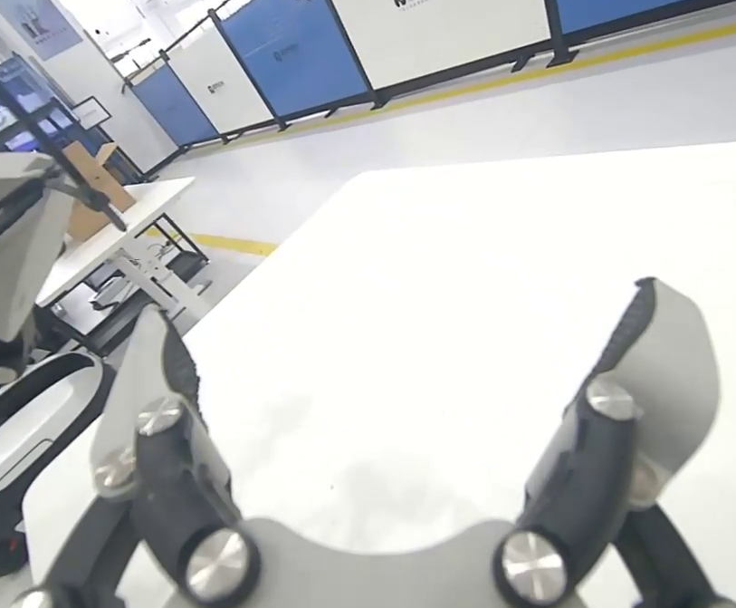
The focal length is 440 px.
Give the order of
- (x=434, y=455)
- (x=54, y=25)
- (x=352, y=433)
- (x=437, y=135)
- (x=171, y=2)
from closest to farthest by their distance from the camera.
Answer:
(x=434, y=455)
(x=352, y=433)
(x=437, y=135)
(x=54, y=25)
(x=171, y=2)

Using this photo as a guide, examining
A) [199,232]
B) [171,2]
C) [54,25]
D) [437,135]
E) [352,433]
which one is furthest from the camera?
[171,2]

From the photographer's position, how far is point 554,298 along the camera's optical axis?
29.8cm

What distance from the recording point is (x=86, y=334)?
234.8cm

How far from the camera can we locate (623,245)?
0.30 metres

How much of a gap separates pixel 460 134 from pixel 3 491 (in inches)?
91.94

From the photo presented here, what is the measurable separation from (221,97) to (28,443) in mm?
3513

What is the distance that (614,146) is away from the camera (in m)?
1.43

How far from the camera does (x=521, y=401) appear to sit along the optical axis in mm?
257

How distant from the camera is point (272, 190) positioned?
2.76 meters

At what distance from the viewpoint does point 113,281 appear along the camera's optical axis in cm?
266.8

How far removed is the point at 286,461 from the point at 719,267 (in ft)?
1.08

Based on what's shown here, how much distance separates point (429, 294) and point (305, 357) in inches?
5.15

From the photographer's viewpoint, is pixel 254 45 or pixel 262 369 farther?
pixel 254 45

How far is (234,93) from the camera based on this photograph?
382.1 centimetres

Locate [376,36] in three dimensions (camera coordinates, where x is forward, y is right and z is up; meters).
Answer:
(2.611, 0.081, 1.778)

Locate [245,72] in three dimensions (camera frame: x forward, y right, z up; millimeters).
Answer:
(3509, -1028, 2023)

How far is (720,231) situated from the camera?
26.5cm

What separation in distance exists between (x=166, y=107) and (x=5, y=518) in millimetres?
4431

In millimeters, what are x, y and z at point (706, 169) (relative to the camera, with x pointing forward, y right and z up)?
(306, 276, 109)

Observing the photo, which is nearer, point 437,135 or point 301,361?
point 301,361

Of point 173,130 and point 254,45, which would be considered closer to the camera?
point 254,45

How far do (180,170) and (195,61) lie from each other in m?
1.18
